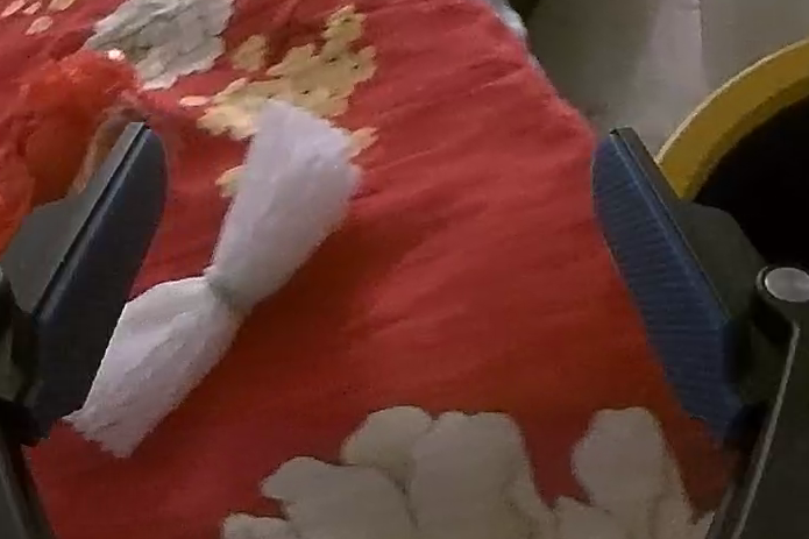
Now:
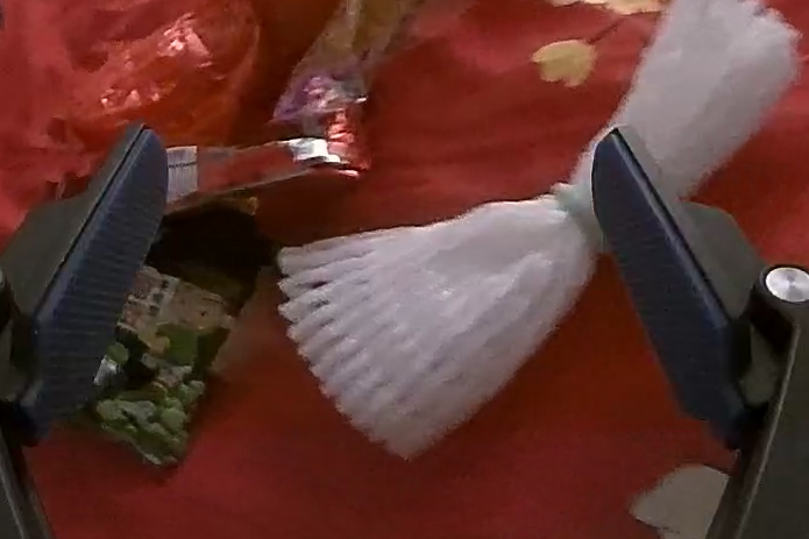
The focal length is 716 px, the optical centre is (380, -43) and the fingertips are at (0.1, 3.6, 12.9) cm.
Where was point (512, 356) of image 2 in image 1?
[172, 384]
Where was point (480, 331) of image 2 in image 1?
[146, 367]
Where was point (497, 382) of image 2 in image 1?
[166, 403]
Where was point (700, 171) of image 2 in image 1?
[298, 252]
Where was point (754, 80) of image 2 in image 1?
[299, 187]
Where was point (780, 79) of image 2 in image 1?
[326, 183]
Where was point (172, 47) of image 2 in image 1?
out of view
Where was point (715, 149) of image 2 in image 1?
[292, 237]
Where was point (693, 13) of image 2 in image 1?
[270, 140]
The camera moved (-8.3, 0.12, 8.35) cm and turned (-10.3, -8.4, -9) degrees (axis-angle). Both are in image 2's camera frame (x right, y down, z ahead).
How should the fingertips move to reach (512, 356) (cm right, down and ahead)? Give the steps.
In image 1: (172, 384)
Lens distortion: too large to triangulate
Depth ~ 14.0 cm
Right of the camera ~ 3.0 cm
Down from the camera ~ 8.9 cm
From the fingertips = (right, down, depth) - fingertips = (3.0, 8.9, 14.0) - (0.1, 3.6, 12.9) = (2.9, 5.3, 1.1) cm
Is that point where the fingertips would close? no
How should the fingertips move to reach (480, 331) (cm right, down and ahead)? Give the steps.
In image 1: (146, 367)
Lens distortion: too large to triangulate
Depth ~ 14.1 cm
Right of the camera ~ 2.2 cm
Down from the camera ~ 8.2 cm
From the fingertips = (right, down, depth) - fingertips = (2.2, 8.2, 14.1) - (0.1, 3.6, 12.9) = (2.1, 4.6, 1.2) cm
Is that point where the fingertips would close? no
